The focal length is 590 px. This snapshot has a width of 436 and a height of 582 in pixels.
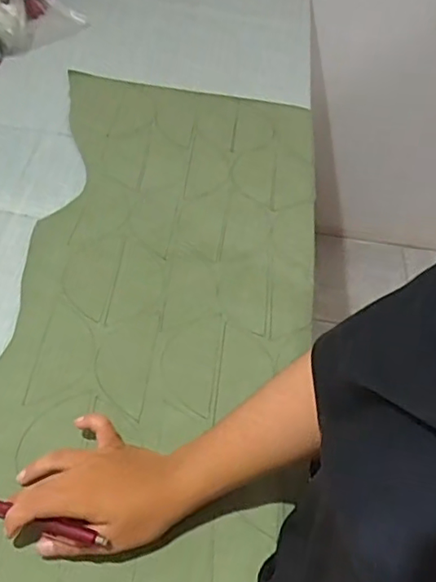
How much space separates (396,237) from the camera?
1.754m

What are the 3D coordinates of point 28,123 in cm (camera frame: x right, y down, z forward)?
(-25.3, -22.4, 76.8)

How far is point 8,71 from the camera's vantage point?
0.830m

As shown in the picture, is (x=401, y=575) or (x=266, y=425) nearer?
(x=401, y=575)

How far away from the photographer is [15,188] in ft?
2.313

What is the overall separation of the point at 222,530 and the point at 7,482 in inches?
7.14

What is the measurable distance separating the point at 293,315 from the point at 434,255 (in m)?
1.309

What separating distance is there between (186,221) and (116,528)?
352 mm

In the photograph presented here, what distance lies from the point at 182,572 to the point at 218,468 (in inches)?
3.77

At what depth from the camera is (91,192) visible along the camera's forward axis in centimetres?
70.8

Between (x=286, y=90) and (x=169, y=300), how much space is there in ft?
1.877

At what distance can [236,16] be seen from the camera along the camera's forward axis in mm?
1022

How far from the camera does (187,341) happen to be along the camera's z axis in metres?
0.607

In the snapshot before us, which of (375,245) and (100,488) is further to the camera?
(375,245)

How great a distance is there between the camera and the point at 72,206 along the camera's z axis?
690 mm

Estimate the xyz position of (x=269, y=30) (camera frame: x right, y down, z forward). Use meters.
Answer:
(0.090, -0.453, 0.990)

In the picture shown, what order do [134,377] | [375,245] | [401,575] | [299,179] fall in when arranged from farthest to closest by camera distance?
1. [375,245]
2. [299,179]
3. [134,377]
4. [401,575]

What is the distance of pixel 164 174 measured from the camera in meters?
0.740

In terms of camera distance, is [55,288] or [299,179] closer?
[55,288]

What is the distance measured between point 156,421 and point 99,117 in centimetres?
45.2

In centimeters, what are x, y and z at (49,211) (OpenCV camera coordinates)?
(-20.0, -9.5, 68.9)

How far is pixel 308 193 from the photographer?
29.12 inches

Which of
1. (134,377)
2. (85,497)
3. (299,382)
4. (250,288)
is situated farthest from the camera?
(250,288)
